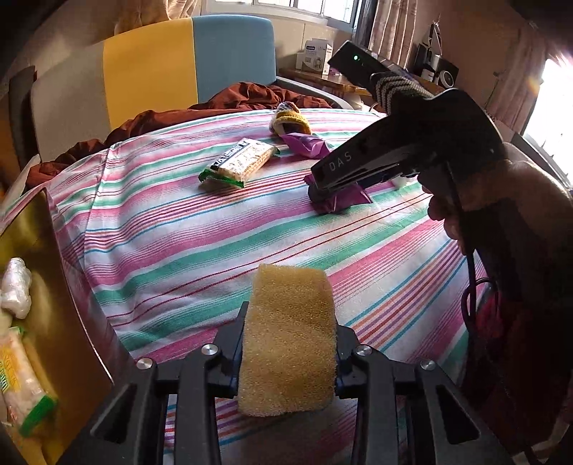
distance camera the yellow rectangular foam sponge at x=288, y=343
approximately 8.1 cm
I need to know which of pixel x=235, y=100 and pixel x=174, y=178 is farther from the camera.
pixel x=235, y=100
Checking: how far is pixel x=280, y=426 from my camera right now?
approximately 9.8 cm
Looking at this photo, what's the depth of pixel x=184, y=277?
approximately 15.1 cm
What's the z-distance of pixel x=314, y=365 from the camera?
approximately 7.5 cm
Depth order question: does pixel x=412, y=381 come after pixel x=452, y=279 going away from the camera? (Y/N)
N
